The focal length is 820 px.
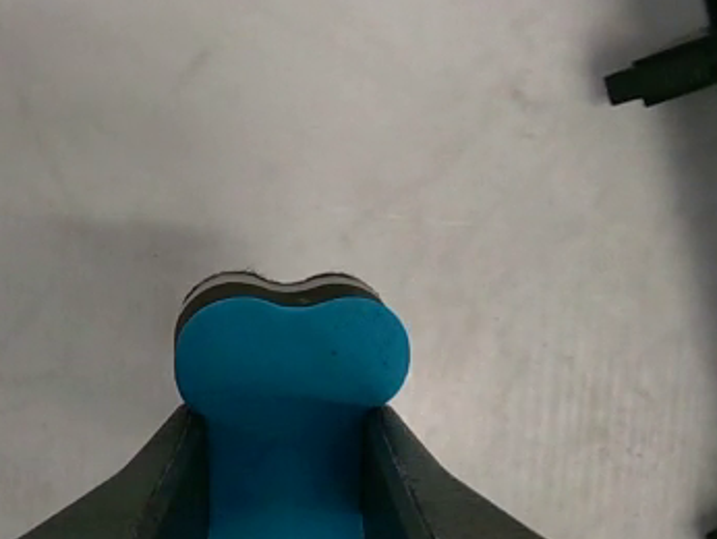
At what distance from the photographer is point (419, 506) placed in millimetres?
95

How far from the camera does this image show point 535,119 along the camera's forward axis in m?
0.23

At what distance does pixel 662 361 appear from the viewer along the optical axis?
0.25m

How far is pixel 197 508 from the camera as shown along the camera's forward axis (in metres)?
0.12

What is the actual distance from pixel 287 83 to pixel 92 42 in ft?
0.16

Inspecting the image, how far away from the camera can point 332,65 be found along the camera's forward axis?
0.21 m

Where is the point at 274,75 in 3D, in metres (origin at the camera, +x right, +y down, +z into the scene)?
(-0.022, -0.049, 0.210)

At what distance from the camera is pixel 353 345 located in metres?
0.14

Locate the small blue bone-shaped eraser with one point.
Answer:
(289, 440)

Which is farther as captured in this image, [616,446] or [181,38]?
[616,446]

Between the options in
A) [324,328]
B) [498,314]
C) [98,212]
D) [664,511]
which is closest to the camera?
[324,328]

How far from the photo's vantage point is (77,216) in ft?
0.64

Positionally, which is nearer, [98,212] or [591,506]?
[98,212]

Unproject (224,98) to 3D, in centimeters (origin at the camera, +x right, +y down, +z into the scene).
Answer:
(-3.4, -4.3, 20.5)

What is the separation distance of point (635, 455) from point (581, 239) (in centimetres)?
6.8

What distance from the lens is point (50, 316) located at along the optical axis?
19.2 centimetres

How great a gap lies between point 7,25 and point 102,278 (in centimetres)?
6.3

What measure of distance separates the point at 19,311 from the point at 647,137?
0.18 meters
